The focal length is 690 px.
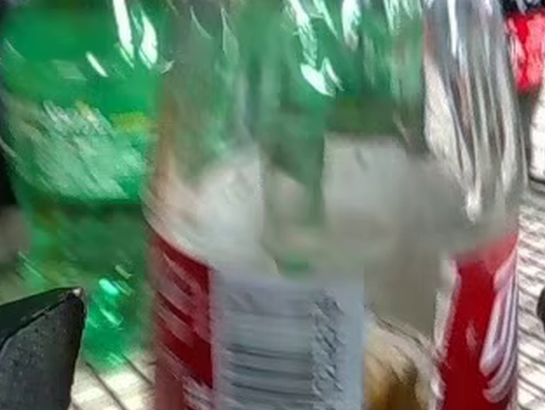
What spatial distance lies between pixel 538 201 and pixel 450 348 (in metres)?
0.322

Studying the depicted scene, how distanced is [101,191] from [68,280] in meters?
0.038

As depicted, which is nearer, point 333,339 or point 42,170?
point 333,339

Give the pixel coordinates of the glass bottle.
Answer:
[329,328]

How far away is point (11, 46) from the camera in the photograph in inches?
7.94

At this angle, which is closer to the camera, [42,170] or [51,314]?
[51,314]

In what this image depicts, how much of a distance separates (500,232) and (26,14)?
0.547 feet

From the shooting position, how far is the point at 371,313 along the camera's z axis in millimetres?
75

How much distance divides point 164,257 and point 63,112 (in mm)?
127

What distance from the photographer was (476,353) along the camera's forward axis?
0.261ft

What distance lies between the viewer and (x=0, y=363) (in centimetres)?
7.3

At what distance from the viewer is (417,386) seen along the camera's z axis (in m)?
0.079

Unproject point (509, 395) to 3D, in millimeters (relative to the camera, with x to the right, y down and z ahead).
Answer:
(31, 25, 87)

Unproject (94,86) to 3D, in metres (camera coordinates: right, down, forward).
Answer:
(-0.050, -0.033, 0.194)

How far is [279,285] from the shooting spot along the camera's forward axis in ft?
0.255

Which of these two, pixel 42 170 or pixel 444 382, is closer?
pixel 444 382

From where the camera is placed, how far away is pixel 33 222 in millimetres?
219

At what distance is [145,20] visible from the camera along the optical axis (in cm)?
20.4
